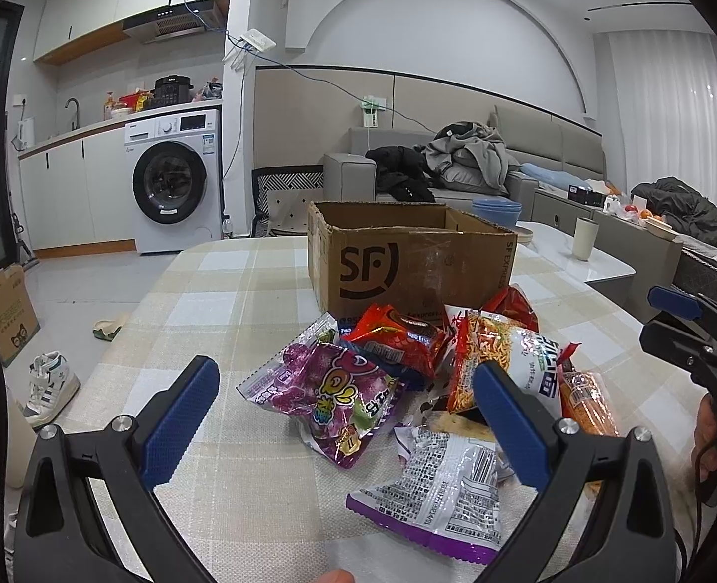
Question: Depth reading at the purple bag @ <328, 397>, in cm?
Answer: 25.3

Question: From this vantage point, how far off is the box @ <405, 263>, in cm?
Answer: 32.5

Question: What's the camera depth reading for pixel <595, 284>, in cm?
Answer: 82.6

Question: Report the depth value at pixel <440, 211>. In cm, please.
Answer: 50.5

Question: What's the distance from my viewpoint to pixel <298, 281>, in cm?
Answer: 50.1

